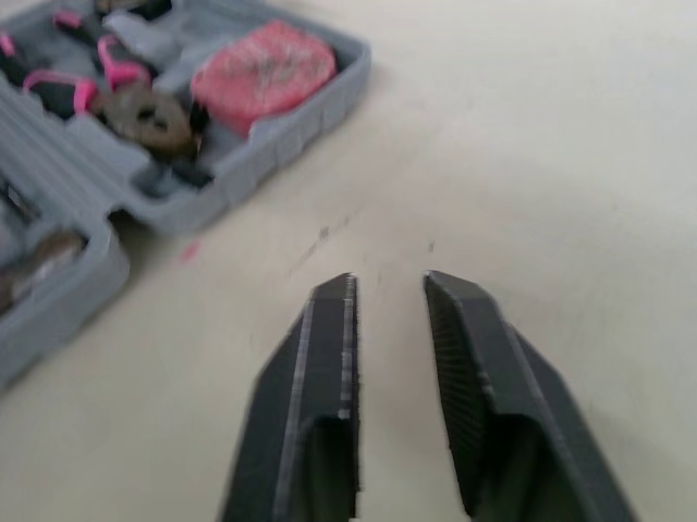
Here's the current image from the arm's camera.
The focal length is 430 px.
Length of the straight line joining the spot at pixel column 112, row 193 and the spot at pixel column 442, row 397? Answer in a sentence. Answer: A string stretched from the spot at pixel column 112, row 193 to the spot at pixel column 442, row 397 would measure 13.3 cm.
What's the distance between the spot at pixel column 208, row 90 and the spot at pixel column 232, row 162? Answer in a sentence. Answer: The distance from the spot at pixel column 208, row 90 to the spot at pixel column 232, row 162 is 4.5 cm.
depth from camera for the spot at pixel column 232, row 162
Answer in a sentence. Answer: The spot at pixel column 232, row 162 has a depth from the camera of 15.0 cm.
Work out how far the spot at pixel column 208, row 90 is from the camera's viewpoint. Answer in a sentence. Answer: The range from the camera to the spot at pixel column 208, row 90 is 17.3 cm.
Out of the spot at pixel column 442, row 397 and the spot at pixel column 187, row 270, which one is the farther away? Answer in a sentence. Answer: Out of the spot at pixel column 442, row 397 and the spot at pixel column 187, row 270, the one further from the camera is the spot at pixel column 187, row 270.
How far is the spot at pixel column 312, row 121 from where the picture was taken? Answer in a sentence. Answer: The depth at the spot at pixel column 312, row 121 is 16.9 cm.
